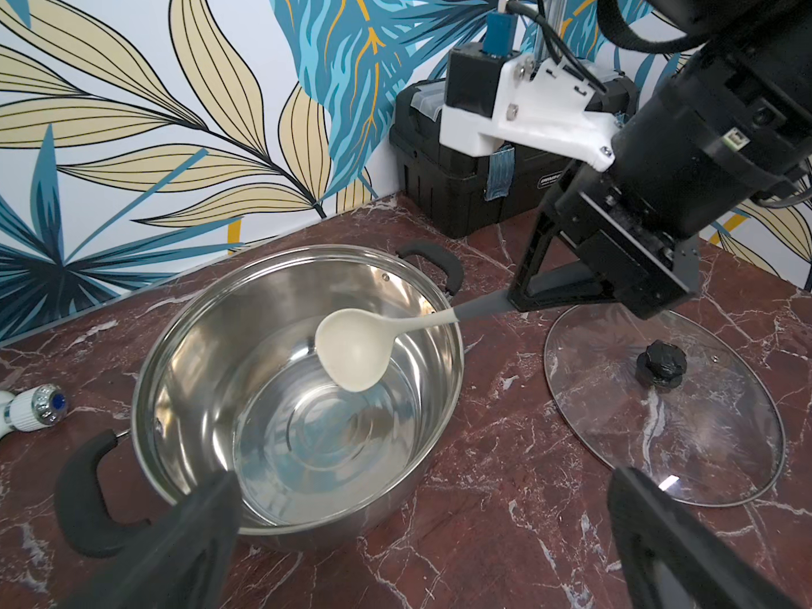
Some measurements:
Input: Please report the left/right offset of the spoon from the gripper.
A) right: 0.068 m B) left: 0.068 m
Output: B
Input: How much approach distance remains between the fingertips and the steel pot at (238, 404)?
A) 0.356 m B) 0.233 m
Output: B
Input: Is the spoon still farther away than 0.12 m along the line the tool tip is pointing?
A) No B) Yes
Output: B
Input: Tell me which way, left or right, the TCP should go for the steel pot.
A) right B) left
Output: B
